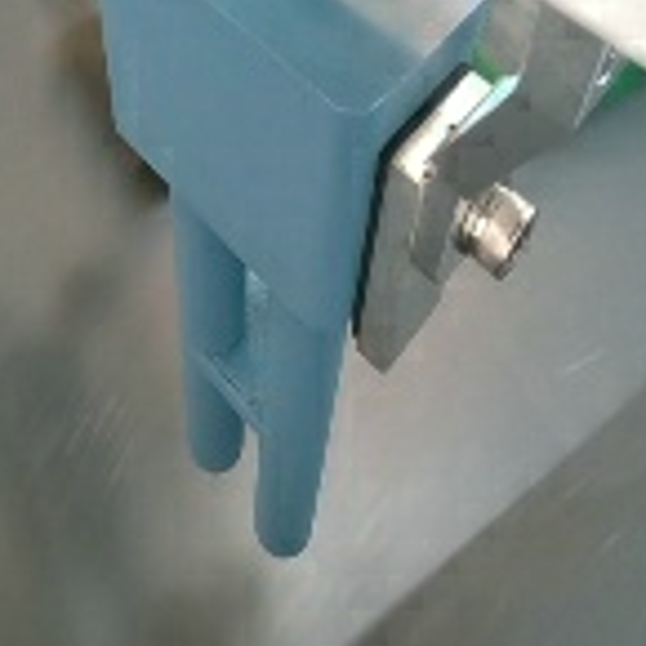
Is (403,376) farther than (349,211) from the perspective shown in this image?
Yes

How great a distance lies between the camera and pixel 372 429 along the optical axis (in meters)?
0.352

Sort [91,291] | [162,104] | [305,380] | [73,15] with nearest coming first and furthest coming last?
[162,104] < [305,380] < [91,291] < [73,15]

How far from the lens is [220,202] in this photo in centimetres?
13.5

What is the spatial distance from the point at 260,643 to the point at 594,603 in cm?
13.4

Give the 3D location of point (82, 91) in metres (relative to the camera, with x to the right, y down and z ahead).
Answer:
(-0.148, -0.107, 0.413)

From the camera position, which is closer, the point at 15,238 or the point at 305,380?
the point at 305,380

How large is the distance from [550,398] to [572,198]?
108mm

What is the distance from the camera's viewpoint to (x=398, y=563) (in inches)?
12.86

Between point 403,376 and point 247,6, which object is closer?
point 247,6

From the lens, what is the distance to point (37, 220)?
37.1 centimetres

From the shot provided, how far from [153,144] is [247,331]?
0.062 metres

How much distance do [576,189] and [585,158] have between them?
22 mm

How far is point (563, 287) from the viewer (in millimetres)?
406

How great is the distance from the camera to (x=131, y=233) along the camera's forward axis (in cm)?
37.7

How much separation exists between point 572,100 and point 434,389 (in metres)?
0.278

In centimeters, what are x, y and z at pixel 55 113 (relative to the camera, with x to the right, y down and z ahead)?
(-16.1, -9.5, 40.3)

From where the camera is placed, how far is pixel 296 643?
304 millimetres

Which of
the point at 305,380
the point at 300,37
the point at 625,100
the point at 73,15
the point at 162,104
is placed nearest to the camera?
the point at 300,37

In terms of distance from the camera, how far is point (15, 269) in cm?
35.6

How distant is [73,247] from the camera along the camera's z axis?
36.7 cm

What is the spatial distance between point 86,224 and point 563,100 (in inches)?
12.75

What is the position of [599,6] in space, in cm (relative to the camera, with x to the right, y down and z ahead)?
(2.7, -2.3, 7.1)
